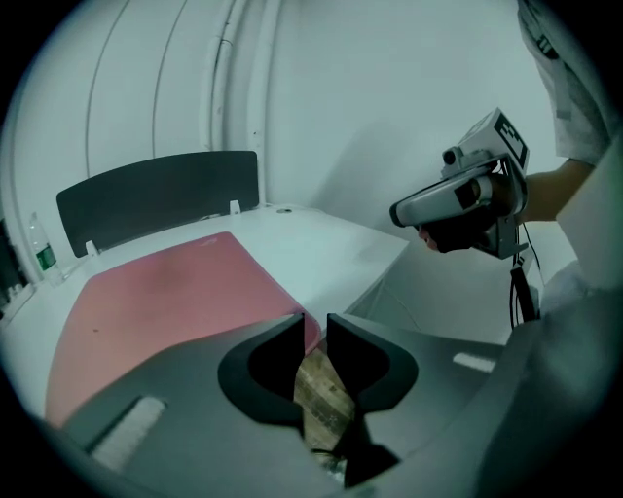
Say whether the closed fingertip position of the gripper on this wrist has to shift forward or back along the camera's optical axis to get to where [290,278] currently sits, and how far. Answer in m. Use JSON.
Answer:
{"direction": "forward", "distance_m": 0.135}

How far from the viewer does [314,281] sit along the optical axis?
242mm

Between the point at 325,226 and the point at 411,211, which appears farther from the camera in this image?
the point at 325,226

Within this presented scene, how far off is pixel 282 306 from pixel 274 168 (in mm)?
747

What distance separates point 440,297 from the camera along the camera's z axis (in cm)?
41.1

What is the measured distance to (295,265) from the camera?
281 mm

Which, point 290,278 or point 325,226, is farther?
point 325,226

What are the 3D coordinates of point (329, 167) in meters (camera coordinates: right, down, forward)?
(0.072, -0.349, 0.598)

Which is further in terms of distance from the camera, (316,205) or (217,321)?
(316,205)

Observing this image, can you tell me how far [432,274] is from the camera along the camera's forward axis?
1.380 ft

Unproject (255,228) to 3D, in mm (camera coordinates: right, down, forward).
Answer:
(-179, -59, 438)

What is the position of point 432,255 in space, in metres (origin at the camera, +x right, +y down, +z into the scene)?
(0.399, 0.028, 0.411)

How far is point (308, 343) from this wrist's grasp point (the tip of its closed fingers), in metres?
0.062

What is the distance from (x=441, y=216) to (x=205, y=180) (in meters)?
0.640

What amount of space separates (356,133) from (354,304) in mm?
596

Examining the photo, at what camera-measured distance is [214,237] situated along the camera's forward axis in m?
0.363

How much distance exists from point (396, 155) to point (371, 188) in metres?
0.148

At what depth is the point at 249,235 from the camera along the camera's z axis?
1.267ft

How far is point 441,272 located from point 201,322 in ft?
2.064

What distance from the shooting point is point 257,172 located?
0.562 metres

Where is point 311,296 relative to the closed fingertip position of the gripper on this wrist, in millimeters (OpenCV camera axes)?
(-11, 21, 103)

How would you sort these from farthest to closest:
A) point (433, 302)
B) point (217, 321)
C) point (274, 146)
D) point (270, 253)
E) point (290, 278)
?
point (274, 146) > point (433, 302) > point (270, 253) > point (290, 278) > point (217, 321)

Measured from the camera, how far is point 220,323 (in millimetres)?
156

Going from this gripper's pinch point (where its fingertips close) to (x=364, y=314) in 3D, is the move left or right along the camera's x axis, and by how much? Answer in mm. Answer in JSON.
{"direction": "right", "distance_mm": 187}

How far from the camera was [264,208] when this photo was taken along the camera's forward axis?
0.648 metres

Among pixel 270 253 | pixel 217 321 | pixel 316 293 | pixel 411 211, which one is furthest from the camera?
pixel 270 253

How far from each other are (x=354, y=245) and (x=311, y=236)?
0.119m
